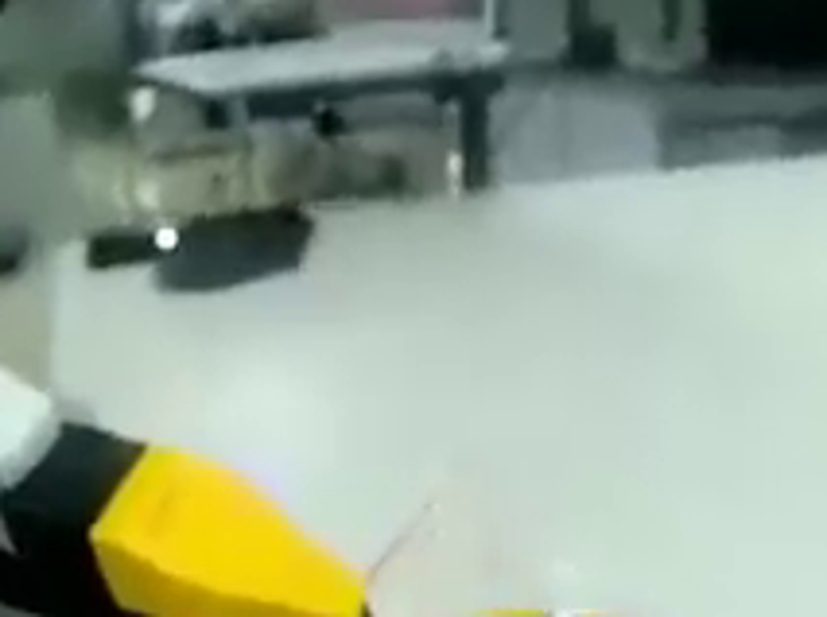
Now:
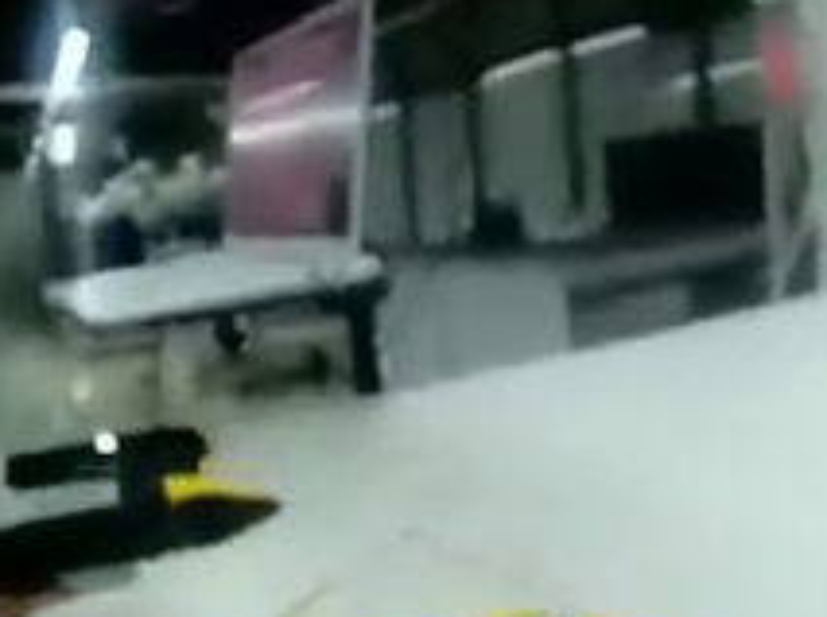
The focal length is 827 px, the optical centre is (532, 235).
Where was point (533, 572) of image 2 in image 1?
[689, 383]
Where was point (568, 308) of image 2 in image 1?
[658, 135]
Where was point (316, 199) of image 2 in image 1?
out of view
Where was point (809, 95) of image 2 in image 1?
out of view
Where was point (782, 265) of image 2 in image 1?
out of view
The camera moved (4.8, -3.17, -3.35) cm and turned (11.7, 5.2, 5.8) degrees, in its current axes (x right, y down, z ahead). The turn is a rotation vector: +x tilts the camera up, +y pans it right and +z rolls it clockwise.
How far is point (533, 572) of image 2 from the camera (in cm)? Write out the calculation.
In image 1: (689, 383)
Lens distortion: too large to triangulate
Depth by eye: about 38.3 cm
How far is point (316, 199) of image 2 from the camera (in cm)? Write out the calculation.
In image 1: out of view, so can't triangulate
Depth by eye: about 78.1 cm
